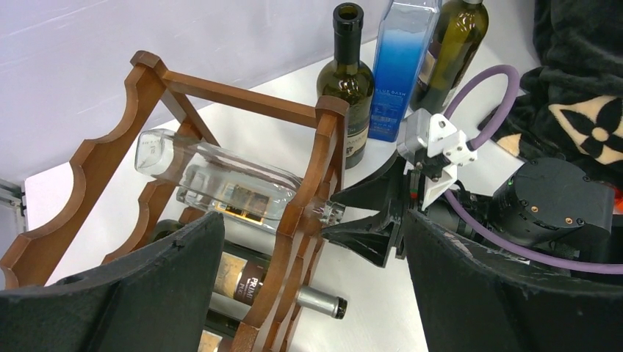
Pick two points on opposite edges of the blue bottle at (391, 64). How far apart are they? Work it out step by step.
True size ≈ 5.8 cm
Endpoints: (375, 58), (417, 73)
Size in the image = √((417 - 375)² + (73 - 58)²) = 45 px
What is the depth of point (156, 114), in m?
0.601
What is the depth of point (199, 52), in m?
0.536
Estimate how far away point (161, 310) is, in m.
0.088
